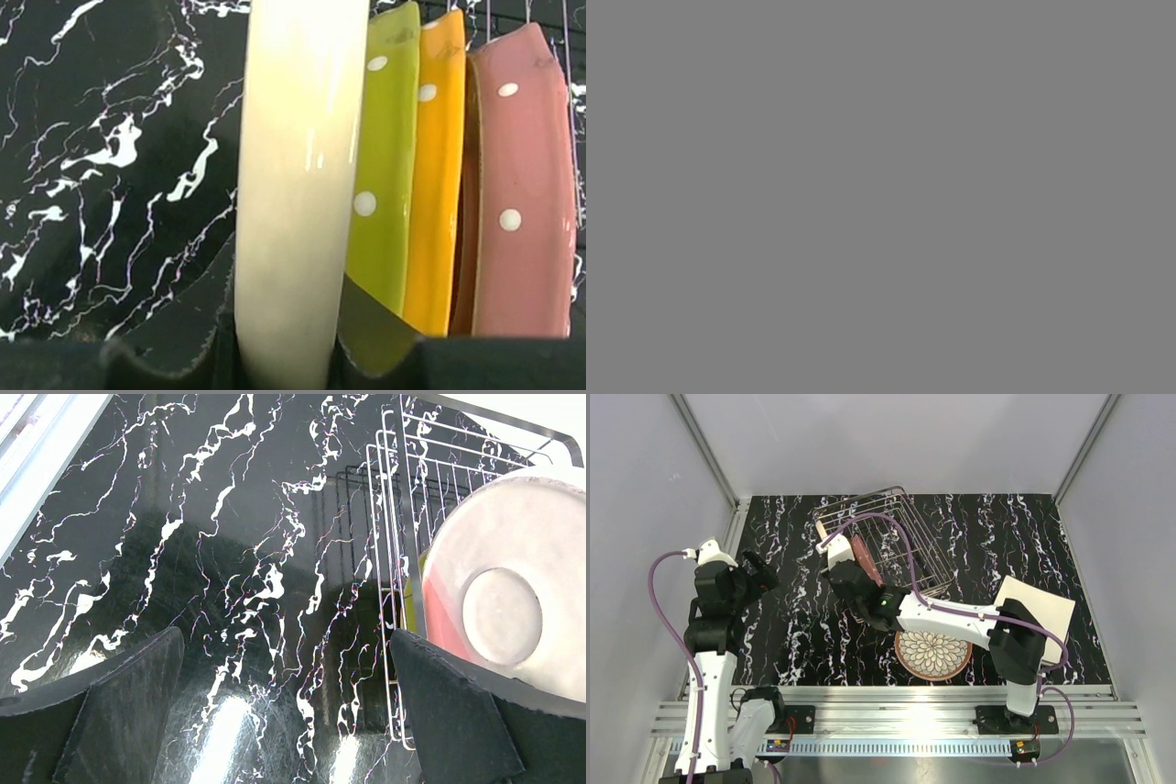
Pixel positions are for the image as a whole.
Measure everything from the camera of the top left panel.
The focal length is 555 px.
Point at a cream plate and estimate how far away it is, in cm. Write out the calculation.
Location: (305, 115)
Edge pixels: (243, 115), (359, 125)
Size in the image = sqrt((359 - 243)^2 + (125 - 115)^2) = 116 px
Actual size ≈ 1.6 cm
Depth = focal length * actual size / size in the image = 555 * 1.6 / 116 = 7.7 cm
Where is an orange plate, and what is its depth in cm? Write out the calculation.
Location: (440, 171)
Edge pixels: (414, 171), (460, 174)
Size in the image = sqrt((460 - 414)^2 + (174 - 171)^2) = 46 px
Actual size ≈ 1.4 cm
Depth = focal length * actual size / size in the image = 555 * 1.4 / 46 = 16.9 cm
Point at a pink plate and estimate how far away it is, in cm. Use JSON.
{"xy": [524, 185], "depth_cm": 16.8}
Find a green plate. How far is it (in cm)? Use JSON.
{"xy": [393, 157], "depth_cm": 17.0}
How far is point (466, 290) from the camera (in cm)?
17.2
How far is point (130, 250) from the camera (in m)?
0.34
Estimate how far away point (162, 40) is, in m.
0.40
